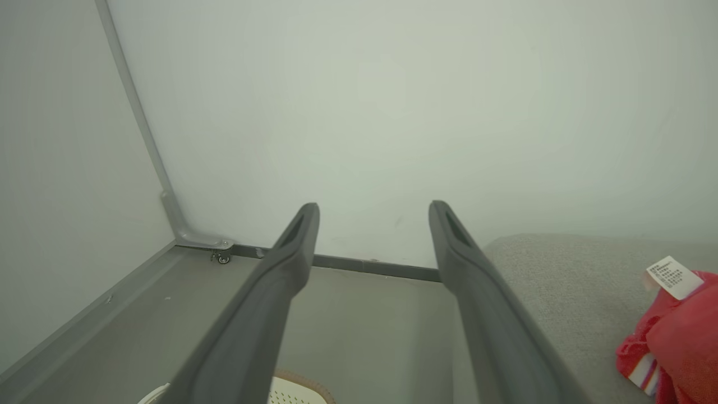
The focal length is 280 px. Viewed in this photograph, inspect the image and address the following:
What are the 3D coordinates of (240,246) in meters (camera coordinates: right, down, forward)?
(-0.436, 0.085, 1.021)

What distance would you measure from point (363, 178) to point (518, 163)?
37.4 centimetres

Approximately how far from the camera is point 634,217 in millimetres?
622

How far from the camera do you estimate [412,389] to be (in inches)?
24.18

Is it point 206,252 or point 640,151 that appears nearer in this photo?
point 640,151

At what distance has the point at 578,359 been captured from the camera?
264 millimetres

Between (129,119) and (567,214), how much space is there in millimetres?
1238

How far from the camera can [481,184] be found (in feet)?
2.233

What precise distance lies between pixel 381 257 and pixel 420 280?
5.68 inches

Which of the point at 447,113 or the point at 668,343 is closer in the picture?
the point at 668,343

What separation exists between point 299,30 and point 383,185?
1.342ft

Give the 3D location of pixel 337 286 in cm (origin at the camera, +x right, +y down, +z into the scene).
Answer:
(-7.0, 20.1, 88.6)

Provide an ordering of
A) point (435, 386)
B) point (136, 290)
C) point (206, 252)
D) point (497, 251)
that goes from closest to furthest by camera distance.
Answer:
point (497, 251) < point (435, 386) < point (136, 290) < point (206, 252)

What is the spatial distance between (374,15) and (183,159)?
719mm

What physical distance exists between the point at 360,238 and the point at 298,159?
0.982ft

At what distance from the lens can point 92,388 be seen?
62.3cm

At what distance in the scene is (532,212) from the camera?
68.4cm

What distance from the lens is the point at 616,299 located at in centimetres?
30.7

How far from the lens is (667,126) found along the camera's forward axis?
1.685 ft

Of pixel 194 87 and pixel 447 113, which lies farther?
pixel 194 87

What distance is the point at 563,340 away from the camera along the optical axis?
28.6 centimetres

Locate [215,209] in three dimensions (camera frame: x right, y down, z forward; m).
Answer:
(-0.504, -0.049, 0.968)

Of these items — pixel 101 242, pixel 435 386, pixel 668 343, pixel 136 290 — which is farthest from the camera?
pixel 136 290
